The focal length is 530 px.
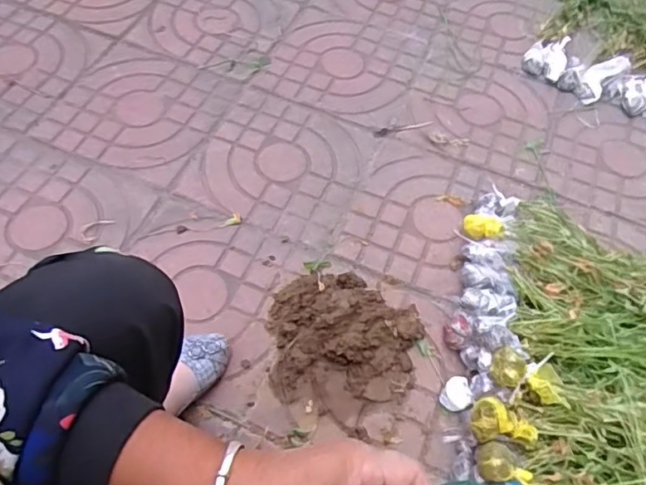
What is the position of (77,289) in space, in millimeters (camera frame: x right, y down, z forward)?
(-170, 33, 370)

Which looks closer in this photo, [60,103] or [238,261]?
[238,261]

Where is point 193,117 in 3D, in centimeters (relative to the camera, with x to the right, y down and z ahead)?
(-24.9, -24.1, 102.4)

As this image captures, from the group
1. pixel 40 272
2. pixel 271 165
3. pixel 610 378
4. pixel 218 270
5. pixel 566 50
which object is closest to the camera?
pixel 40 272

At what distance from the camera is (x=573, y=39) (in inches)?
46.91

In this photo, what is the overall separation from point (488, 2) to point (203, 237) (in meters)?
0.905

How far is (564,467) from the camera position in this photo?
2.244 feet

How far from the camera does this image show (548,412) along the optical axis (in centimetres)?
71.4

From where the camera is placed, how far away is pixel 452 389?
763 mm

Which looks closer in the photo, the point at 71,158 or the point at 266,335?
the point at 266,335

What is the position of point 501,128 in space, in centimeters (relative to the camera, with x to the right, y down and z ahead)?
(36.3, -23.2, 107.4)

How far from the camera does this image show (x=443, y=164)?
101.4 cm

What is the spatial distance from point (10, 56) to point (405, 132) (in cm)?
79.6

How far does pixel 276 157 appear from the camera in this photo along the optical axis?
0.996 meters

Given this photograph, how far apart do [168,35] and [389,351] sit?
31.96 inches

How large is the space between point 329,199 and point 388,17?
0.535 m

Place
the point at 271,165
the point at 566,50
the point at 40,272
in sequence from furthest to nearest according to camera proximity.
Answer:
the point at 566,50 > the point at 271,165 > the point at 40,272

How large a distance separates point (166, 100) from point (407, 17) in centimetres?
59.2

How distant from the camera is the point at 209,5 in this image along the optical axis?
1.182 meters

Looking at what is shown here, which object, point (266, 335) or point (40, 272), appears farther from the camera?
point (266, 335)

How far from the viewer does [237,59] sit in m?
1.119

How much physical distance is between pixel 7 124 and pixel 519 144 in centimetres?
97.0

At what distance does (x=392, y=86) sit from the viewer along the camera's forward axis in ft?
3.679
